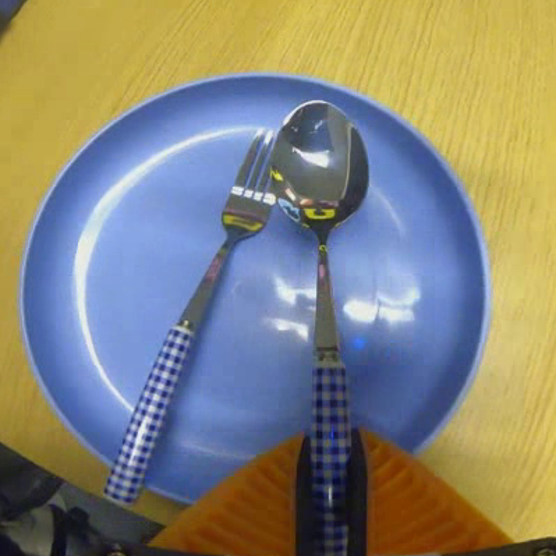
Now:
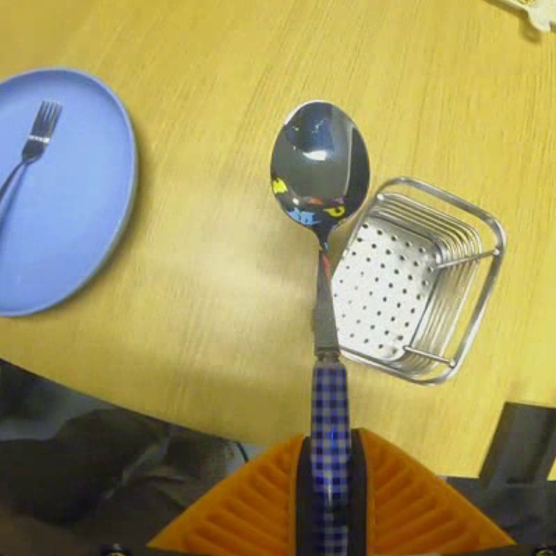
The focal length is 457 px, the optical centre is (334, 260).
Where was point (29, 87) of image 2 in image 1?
[235, 99]
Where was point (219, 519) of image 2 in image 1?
on the gripper
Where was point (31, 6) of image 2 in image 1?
out of view
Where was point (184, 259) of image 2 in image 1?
[526, 401]
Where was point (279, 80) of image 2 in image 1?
out of view
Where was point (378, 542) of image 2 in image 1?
on the gripper
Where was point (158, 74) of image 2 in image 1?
[447, 107]
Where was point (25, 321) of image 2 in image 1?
hidden
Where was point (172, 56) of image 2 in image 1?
[460, 82]
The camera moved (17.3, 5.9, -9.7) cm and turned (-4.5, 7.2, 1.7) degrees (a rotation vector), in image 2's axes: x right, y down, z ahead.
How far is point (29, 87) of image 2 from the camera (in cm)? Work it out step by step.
In image 1: (235, 99)
Lens distortion: too large to triangulate
Depth ≈ 28.6 cm
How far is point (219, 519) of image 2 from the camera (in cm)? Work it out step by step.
In image 1: it moves with the camera, so can't triangulate
Depth ≈ 8.5 cm
